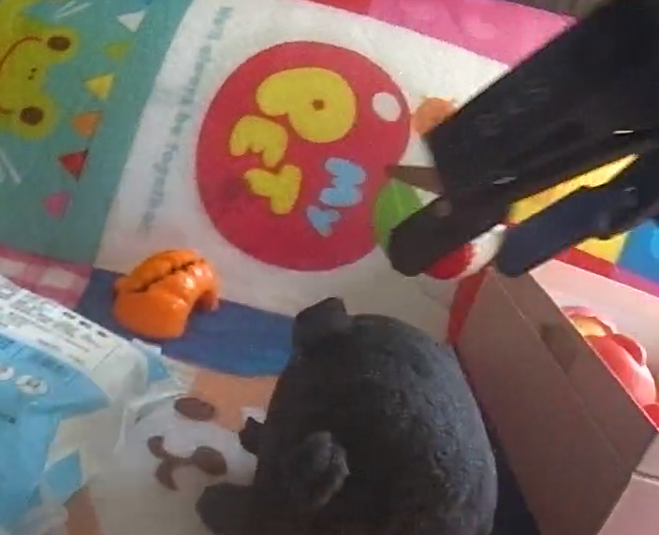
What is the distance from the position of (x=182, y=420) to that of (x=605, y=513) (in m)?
0.155

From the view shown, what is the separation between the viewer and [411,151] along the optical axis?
0.392 meters

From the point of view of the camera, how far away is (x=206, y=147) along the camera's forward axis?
1.216ft

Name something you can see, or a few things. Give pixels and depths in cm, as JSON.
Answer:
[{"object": "dark plush animal", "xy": [389, 454], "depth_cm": 16.9}, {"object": "bright patchwork play mat", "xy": [34, 229], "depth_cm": 34.3}, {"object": "orange pumpkin toy", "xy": [163, 290], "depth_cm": 30.4}]

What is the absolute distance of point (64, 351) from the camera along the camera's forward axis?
19.1 centimetres

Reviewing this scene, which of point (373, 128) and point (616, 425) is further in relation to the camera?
point (373, 128)

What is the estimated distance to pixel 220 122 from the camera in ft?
1.222

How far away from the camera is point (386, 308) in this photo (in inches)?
15.41

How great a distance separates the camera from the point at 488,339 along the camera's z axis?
35.1 cm

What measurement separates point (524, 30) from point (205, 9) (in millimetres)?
206

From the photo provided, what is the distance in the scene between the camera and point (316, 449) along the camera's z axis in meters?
0.160

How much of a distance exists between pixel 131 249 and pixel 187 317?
0.181 feet

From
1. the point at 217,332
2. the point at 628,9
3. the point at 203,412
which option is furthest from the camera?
the point at 217,332

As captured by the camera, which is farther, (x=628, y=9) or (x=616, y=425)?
(x=616, y=425)

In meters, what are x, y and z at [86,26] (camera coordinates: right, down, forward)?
(-0.138, -0.142, 0.368)

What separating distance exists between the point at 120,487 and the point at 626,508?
16.4 centimetres

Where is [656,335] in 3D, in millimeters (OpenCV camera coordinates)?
(198, 36, 391)

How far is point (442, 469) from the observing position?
170 mm
